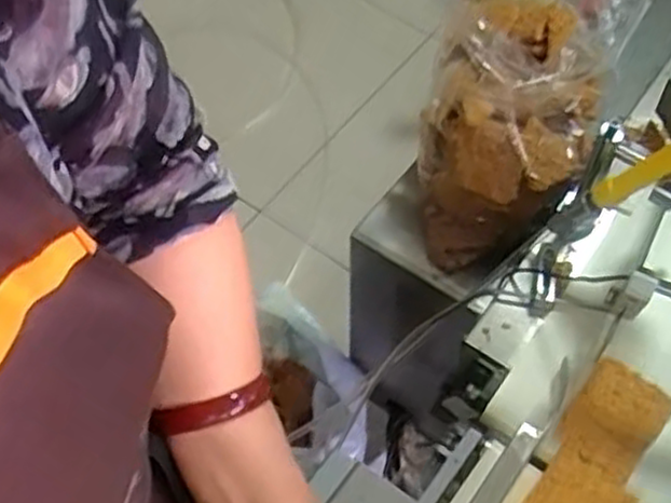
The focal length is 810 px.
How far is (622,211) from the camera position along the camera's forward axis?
0.723 m

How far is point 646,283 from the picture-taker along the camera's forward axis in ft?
1.828

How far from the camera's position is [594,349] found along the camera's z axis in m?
0.661

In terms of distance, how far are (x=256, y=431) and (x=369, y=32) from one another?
1.311m

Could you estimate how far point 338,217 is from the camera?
4.957 ft

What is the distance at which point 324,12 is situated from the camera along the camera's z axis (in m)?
1.720

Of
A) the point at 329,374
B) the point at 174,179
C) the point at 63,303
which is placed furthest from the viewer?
the point at 329,374

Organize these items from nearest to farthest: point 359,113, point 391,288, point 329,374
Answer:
point 391,288 → point 329,374 → point 359,113

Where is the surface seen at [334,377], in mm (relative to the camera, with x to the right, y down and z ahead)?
(0, 163, 1046)

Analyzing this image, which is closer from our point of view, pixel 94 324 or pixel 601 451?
pixel 94 324

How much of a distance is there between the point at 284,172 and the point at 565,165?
95.1cm

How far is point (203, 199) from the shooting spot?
0.418 m

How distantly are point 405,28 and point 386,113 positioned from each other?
17.3 centimetres

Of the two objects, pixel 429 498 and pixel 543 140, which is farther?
pixel 543 140

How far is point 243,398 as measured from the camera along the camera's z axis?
0.448 m

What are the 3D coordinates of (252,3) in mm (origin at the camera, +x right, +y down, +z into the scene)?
(-179, -543, 1833)

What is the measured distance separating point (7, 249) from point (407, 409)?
92.0 centimetres

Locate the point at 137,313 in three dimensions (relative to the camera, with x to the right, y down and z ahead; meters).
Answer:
(-0.062, 0.020, 0.260)

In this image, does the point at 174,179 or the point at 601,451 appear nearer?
the point at 174,179

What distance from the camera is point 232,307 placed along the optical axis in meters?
0.433

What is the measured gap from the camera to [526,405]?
63.9cm

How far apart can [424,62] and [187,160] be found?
46.92 inches

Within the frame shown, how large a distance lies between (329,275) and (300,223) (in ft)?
0.391
